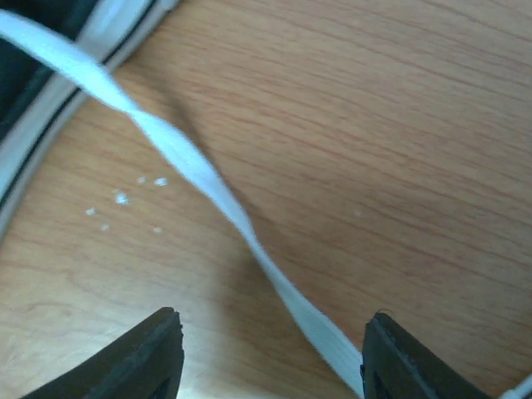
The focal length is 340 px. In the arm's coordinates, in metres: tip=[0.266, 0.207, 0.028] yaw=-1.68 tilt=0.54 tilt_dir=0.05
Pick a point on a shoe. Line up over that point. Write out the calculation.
Shoe: at (35, 100)
Spot straight below the gripper: (281, 316)
Error right in the picture ≈ -0.076 m
Error up in the picture ≈ 0.068 m
Picture right, in the arm's axes = (cos(yaw), sin(yaw)) = (cos(-1.68), sin(-1.68)) = (-0.109, -0.994)
Picture up, in the arm's axes = (-sin(yaw), cos(yaw)) = (0.994, -0.109)
Move = error right × picture right + error up × picture up = -0.076 × (-0.109, -0.994) + 0.068 × (0.994, -0.109) = (0.076, 0.068) m
Goal = tip + move = (0.266, 0.207) + (0.076, 0.068) = (0.342, 0.275) m
Distance to move = √(0.076² + 0.068²) = 0.102 m
Lined up before the move (within 0.02 m)? 0.102 ≥ 0.02, so no
